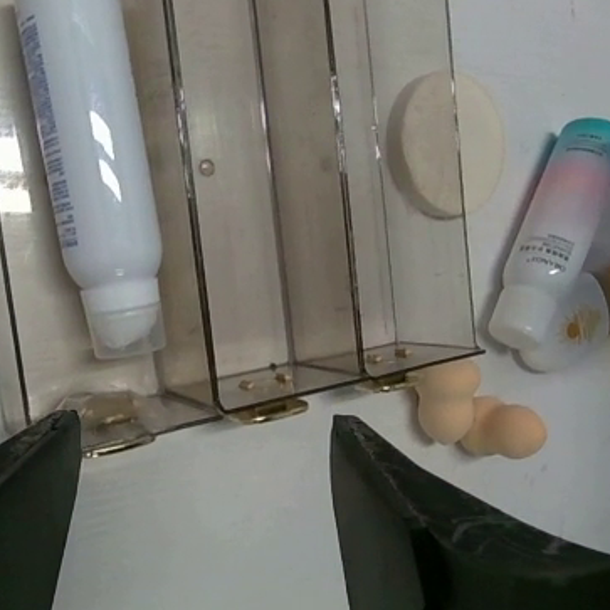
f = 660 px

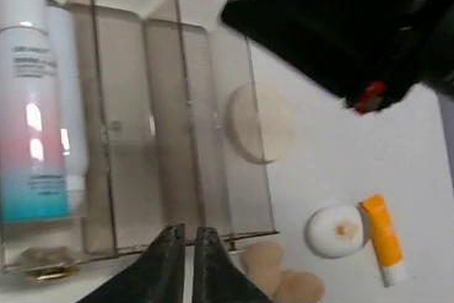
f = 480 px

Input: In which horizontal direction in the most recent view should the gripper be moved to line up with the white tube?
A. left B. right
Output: A. left
